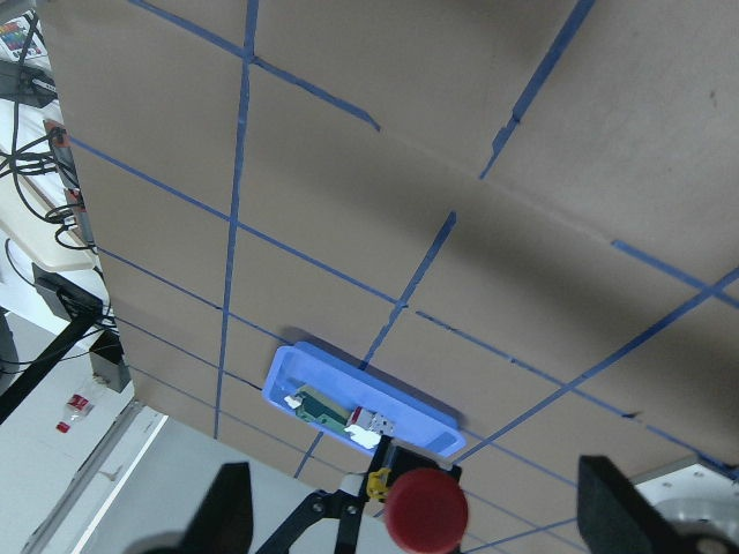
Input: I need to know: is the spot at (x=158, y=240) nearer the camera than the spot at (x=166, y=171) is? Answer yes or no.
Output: no
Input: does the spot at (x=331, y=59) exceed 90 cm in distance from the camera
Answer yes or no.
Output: no
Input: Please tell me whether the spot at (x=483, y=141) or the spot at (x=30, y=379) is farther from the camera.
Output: the spot at (x=30, y=379)
